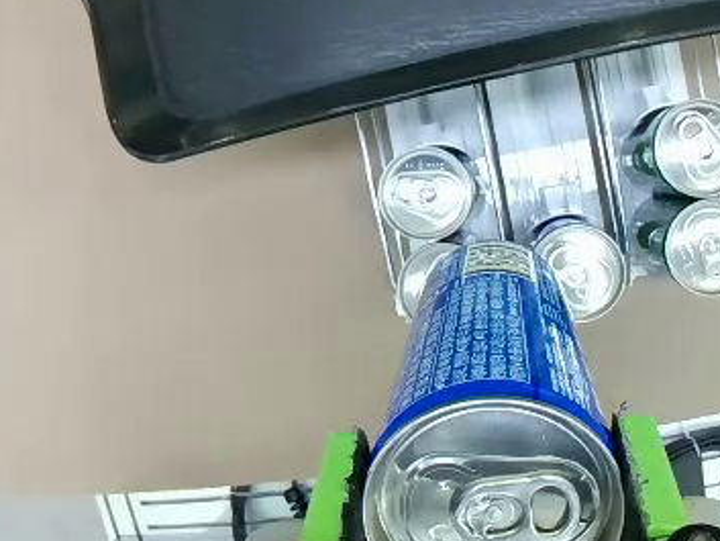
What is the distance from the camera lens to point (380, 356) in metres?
0.547

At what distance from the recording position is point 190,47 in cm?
35.8

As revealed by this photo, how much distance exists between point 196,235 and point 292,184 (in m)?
0.088

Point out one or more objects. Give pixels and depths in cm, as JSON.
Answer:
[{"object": "bench", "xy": [29, 274], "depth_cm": 60.4}]

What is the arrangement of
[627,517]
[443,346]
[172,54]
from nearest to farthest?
1. [627,517]
2. [443,346]
3. [172,54]

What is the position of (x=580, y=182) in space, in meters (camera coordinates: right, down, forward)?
(0.152, -0.061, 0.493)

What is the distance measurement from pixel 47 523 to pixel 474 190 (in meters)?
1.656

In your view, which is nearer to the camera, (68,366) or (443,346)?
(443,346)

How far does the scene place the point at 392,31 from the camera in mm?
338

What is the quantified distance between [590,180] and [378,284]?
170mm

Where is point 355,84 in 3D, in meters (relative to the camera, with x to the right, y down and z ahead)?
(-0.003, -0.088, 0.343)

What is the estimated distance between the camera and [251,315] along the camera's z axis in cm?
56.4

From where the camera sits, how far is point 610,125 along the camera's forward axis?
484 mm

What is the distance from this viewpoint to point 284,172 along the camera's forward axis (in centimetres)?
54.4

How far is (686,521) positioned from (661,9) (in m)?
0.278

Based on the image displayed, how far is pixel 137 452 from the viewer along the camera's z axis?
603 millimetres

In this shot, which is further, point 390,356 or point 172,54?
point 390,356

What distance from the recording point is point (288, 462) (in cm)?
57.3
